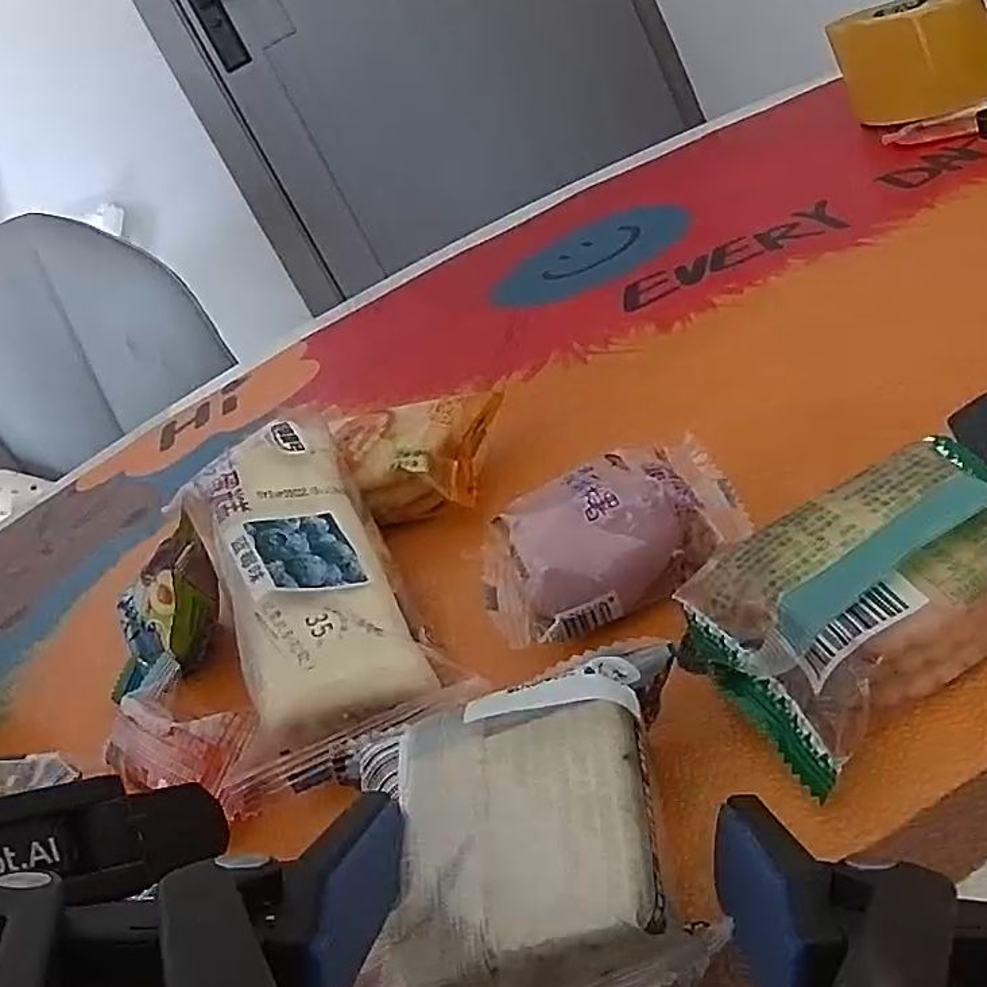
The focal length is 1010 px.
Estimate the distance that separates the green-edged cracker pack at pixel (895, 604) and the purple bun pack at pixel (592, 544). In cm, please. Just about 7.0 cm.
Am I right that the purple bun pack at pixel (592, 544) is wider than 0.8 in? yes
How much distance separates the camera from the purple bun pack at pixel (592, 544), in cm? 21.3 cm or so.
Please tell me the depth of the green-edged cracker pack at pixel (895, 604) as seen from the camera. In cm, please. Close to 16.4 cm.
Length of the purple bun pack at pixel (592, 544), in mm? 60 mm or so.
